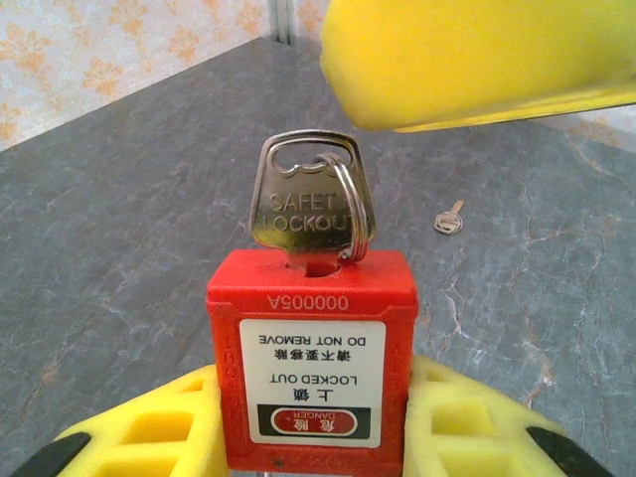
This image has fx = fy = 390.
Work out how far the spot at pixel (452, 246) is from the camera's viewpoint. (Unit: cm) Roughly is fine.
The spot at pixel (452, 246) appears at a camera distance of 36 centimeters.
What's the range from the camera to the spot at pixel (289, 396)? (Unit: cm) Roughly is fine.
The distance from the camera to the spot at pixel (289, 396) is 7 centimeters.
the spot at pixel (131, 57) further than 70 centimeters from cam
no
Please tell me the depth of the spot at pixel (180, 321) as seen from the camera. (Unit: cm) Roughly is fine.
The distance from the camera to the spot at pixel (180, 321) is 31 centimeters.
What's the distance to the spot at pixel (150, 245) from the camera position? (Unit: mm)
In this image, the depth of the spot at pixel (150, 245) is roughly 372 millimeters.
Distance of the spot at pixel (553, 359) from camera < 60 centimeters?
yes
